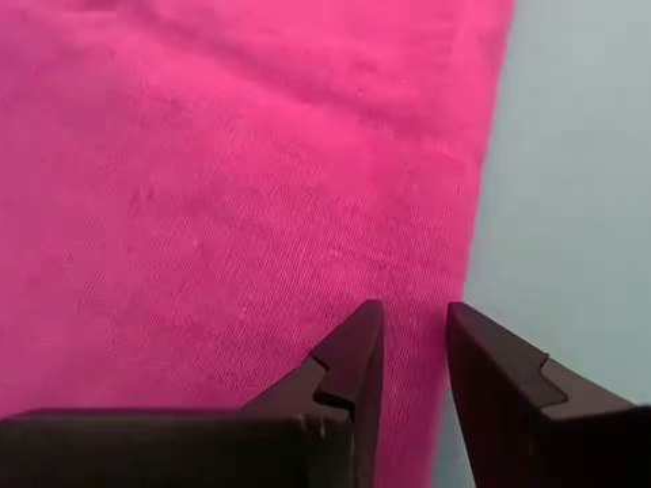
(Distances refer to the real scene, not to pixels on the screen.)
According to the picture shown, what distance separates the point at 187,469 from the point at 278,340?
7.4 cm

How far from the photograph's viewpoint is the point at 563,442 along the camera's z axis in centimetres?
5.0

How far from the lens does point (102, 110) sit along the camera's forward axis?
127 millimetres

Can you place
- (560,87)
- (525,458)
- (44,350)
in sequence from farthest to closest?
1. (560,87)
2. (44,350)
3. (525,458)

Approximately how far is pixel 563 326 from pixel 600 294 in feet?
0.058

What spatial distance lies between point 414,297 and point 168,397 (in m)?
0.064

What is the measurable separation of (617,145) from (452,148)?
2.64 inches

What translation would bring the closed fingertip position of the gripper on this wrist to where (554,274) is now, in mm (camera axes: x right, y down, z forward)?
(46, -10, 16)

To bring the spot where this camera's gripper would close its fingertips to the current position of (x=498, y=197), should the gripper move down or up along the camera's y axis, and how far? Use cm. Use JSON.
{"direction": "up", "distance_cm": 3.4}

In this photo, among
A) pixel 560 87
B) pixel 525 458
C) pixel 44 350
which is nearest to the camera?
pixel 525 458

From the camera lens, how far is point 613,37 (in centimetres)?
16.5

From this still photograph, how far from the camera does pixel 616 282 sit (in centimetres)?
12.5

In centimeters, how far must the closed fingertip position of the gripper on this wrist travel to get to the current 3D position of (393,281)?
1.2

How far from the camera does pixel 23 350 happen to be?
10.8 centimetres

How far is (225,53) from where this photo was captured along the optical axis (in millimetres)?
135

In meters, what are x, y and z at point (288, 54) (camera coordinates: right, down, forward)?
(-0.011, -0.058, 0.136)

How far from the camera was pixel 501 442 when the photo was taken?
6.8 centimetres

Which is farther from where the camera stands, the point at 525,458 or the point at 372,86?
the point at 372,86

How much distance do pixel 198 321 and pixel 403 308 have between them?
51 mm

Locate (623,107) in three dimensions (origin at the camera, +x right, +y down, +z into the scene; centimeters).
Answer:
(11.1, -5.1, 15.2)

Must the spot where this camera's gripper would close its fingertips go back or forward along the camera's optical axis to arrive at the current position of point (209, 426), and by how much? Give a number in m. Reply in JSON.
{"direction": "back", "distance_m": 0.073}

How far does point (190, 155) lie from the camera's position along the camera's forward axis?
0.124 m

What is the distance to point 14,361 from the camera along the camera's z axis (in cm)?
10.7

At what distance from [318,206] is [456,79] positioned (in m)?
0.065

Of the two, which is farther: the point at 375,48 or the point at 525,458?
the point at 375,48

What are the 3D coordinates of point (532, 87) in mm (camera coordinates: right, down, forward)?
(74, -56, 149)

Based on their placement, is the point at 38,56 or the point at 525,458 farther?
the point at 38,56
